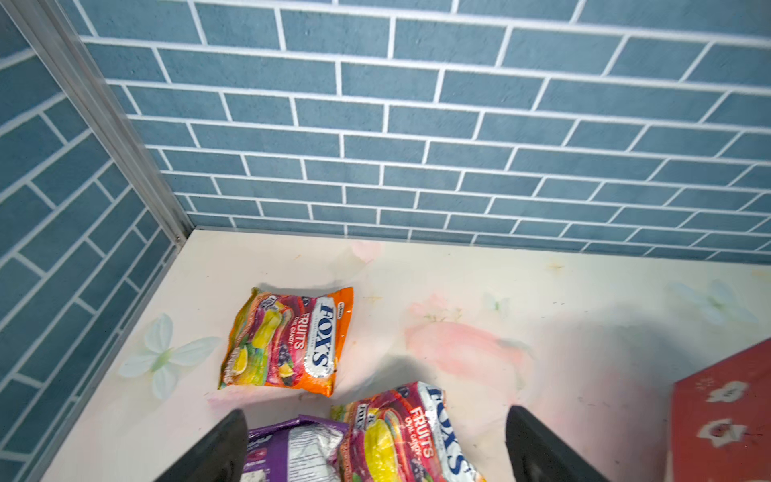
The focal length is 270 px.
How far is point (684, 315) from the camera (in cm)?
43.1
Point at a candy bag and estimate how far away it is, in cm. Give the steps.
Position in the image: (287, 333)
Opposite edges: (230, 333), (343, 342)
Apparent size = √((343 − 230)² + (342 − 333)²) = 113 px
Physical size ≈ 14.5 cm
Distance = focal length × physical size ÷ apparent size = 270 × 14.5 ÷ 113 = 34.6 cm
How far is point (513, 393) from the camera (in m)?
0.35
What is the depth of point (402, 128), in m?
0.37
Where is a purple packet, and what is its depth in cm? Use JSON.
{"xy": [293, 447], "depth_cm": 25.1}
